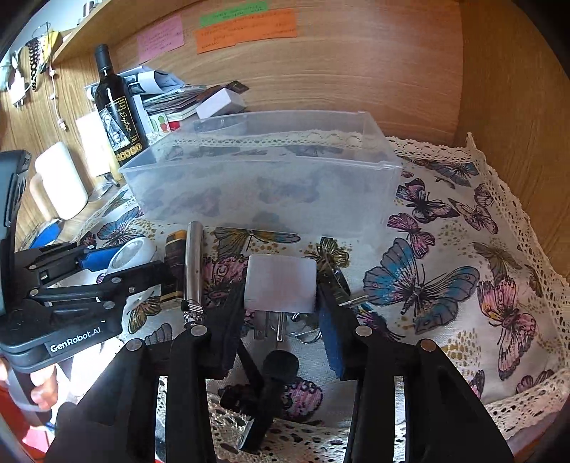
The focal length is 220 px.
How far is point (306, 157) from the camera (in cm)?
13.5
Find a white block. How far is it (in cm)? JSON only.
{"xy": [280, 283], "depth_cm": 10.5}
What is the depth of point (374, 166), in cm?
12.4
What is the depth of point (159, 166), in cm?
16.0
